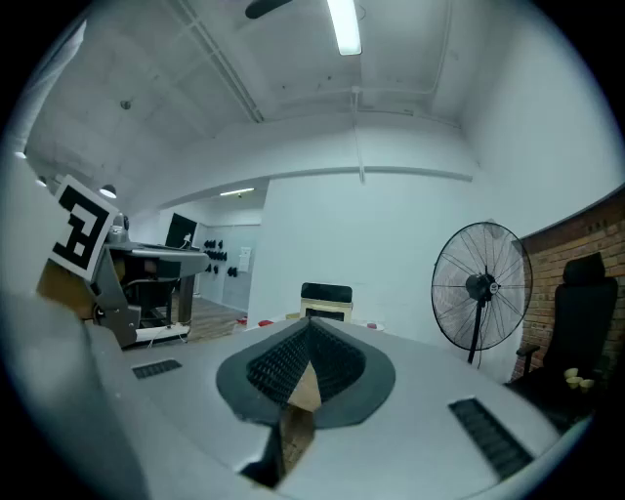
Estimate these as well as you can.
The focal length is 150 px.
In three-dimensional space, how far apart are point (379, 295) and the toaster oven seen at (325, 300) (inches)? 23.6 inches
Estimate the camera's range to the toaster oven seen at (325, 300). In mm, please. 666 millimeters
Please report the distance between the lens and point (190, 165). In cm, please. 222.9 centimeters
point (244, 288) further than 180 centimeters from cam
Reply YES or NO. YES
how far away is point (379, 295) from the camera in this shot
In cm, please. 104.4 centimeters
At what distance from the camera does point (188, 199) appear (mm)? 2165 millimeters
